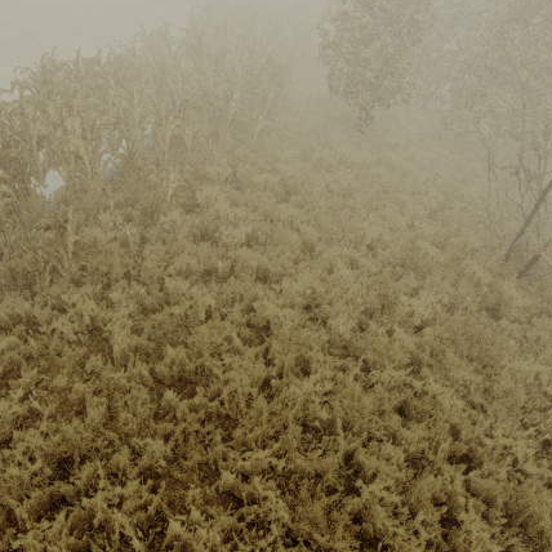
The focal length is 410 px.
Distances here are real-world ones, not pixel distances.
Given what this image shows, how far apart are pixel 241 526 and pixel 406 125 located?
13920 millimetres

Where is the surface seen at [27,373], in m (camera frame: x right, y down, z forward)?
(-2.86, 1.12, 4.91)

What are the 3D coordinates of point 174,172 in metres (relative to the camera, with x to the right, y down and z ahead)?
(-1.92, -2.00, 7.91)

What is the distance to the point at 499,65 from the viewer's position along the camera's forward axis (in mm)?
12161

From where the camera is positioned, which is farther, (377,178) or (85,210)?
(377,178)

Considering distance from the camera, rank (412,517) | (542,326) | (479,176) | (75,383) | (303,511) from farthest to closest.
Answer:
1. (479,176)
2. (542,326)
3. (75,383)
4. (412,517)
5. (303,511)

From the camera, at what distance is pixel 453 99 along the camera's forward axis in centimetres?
1312

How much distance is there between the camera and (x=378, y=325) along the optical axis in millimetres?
6268

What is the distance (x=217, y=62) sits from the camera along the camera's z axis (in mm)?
12175

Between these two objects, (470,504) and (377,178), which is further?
(377,178)

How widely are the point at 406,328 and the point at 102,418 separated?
4.49 metres

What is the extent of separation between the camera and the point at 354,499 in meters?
4.29

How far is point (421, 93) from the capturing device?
15430 millimetres

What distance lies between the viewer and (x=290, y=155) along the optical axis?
9941mm

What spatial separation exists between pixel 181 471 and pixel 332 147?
8480 mm

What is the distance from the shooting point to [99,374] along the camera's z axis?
538 centimetres

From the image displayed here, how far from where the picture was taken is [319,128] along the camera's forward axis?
40.7 feet

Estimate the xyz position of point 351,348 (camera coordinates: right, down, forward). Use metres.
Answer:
(1.16, 1.10, 6.29)

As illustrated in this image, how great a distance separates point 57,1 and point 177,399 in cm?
2691

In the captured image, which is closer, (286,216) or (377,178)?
(286,216)

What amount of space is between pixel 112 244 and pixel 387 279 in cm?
472

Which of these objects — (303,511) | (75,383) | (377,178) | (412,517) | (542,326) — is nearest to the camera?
(303,511)

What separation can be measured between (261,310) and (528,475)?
12.8 feet
